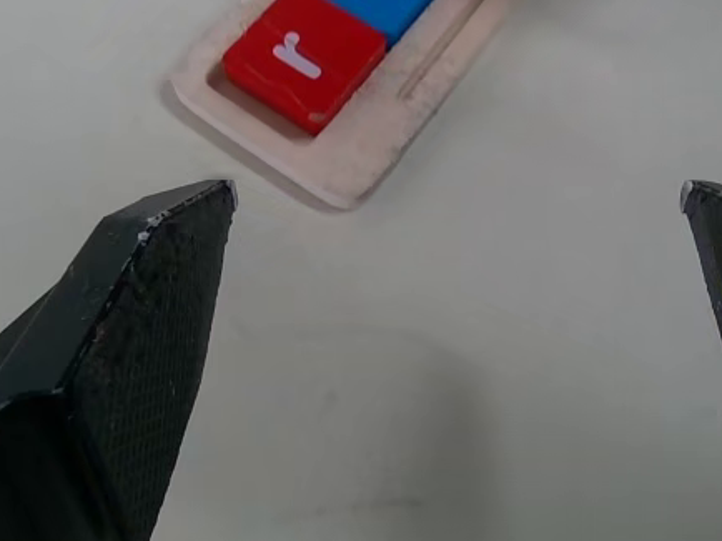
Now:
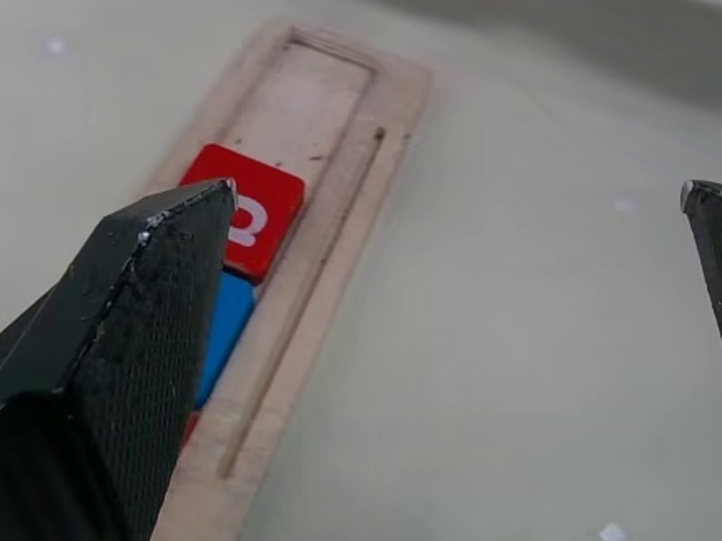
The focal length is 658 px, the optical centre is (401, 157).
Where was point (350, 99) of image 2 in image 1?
out of view
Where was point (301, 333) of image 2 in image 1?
[482, 14]
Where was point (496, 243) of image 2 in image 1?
out of view
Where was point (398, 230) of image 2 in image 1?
out of view
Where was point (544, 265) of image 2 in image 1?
[714, 11]
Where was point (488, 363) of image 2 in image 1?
[644, 75]
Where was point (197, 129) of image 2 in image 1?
out of view
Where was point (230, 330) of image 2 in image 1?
out of view
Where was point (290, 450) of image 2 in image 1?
[459, 97]
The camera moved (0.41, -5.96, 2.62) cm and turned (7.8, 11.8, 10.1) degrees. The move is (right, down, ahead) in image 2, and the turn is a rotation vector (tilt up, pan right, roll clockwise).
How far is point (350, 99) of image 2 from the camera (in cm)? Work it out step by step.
In image 1: out of view, so can't triangulate
Estimated depth: about 21.2 cm
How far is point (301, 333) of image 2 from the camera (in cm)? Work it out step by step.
In image 1: (482, 14)
Lens distortion: small
Corrected for the turn = (482, 14) rotated by (-7.8, -11.8, -10.1) degrees = (328, 106)
Parallax in y = 106 - 333 = -227 px
Pixels from centre = 106 - 157 = -51 px
Depth = (focal length * move down - pixels from centre * move ahead) / parallax = (658 * (-5.96) - (-51) * 2.62) / (-227) = (-3921.68 - (-133.62)) / (-227) = -3788.06 / (-227) = 16.7 cm
